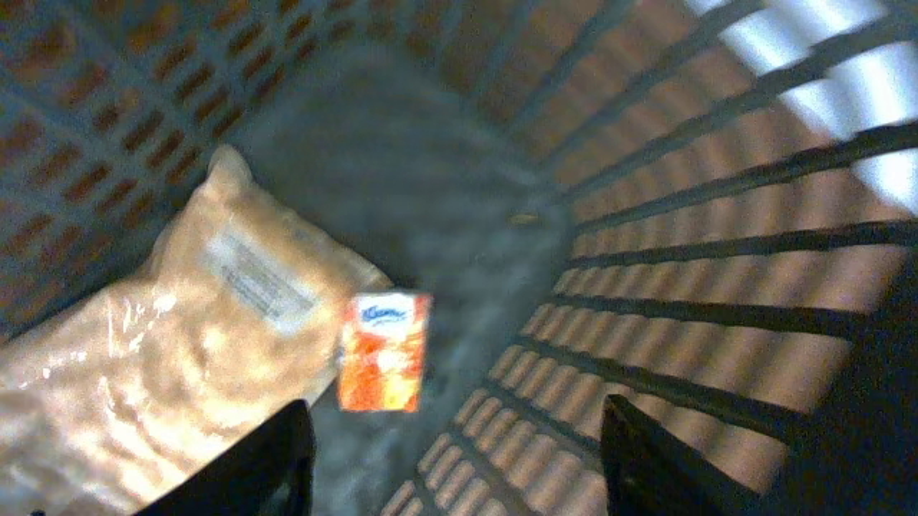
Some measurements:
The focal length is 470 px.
- Could a parallel gripper set to 0.1 meters close around the orange tissue pack located at x=383, y=334? Return a boolean.
- True
- Tell me how long the orange tissue pack located at x=383, y=334 is, end to end. A rough figure will do.
- 0.08 meters.
- Camera distance of the orange tissue pack located at x=383, y=334? A rough figure will do.
- It's roughly 0.28 meters from the lens.
